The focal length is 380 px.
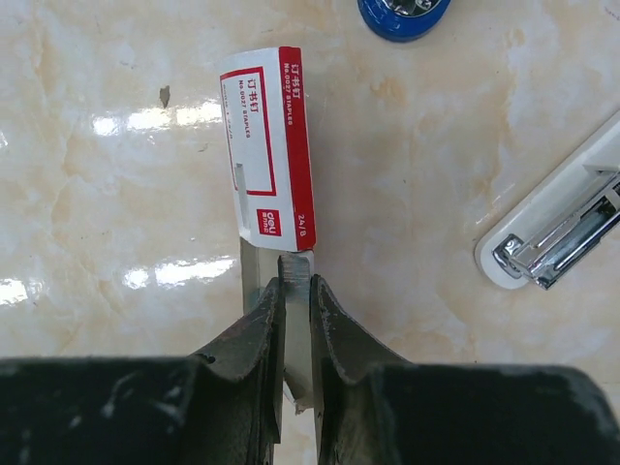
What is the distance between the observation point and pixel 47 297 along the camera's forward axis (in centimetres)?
18.1

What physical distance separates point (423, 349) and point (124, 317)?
0.492 ft

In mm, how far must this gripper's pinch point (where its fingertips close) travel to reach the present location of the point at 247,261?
32

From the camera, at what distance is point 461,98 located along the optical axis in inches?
6.50

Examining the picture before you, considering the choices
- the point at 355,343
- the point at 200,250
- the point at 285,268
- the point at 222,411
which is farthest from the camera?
the point at 200,250

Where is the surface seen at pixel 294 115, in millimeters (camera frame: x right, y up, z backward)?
(-5, 40, -125)

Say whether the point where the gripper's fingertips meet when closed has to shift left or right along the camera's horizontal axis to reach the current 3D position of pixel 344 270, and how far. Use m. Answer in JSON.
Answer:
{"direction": "right", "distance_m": 0.020}

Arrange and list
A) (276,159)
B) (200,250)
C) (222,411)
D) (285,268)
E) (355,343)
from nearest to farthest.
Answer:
(222,411)
(355,343)
(276,159)
(285,268)
(200,250)

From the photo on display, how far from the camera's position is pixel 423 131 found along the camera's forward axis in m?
0.168

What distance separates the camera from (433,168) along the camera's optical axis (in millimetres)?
172

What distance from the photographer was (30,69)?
0.157 meters

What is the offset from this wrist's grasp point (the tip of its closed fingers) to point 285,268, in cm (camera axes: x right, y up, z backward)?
(-0.6, 0.7, -0.5)

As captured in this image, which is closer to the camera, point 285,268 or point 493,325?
point 285,268

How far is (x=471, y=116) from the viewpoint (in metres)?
0.167

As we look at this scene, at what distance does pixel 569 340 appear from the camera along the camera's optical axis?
19.4cm

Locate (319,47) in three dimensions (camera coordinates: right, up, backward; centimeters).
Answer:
(0.4, 7.9, -15.9)

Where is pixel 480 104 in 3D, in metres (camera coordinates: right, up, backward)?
(0.075, 0.058, -0.166)

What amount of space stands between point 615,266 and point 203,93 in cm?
21.2

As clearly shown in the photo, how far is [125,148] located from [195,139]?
31 millimetres

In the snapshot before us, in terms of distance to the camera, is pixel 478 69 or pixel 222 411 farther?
pixel 478 69

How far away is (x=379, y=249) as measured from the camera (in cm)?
18.0

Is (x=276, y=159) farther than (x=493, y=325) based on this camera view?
No

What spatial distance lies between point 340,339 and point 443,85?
0.418 feet

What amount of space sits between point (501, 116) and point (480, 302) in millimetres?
89

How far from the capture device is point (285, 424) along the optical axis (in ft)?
0.660

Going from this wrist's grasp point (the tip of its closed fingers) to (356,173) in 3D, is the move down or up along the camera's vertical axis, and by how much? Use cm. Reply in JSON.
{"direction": "up", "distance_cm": 4.8}

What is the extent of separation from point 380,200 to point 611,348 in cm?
14.8
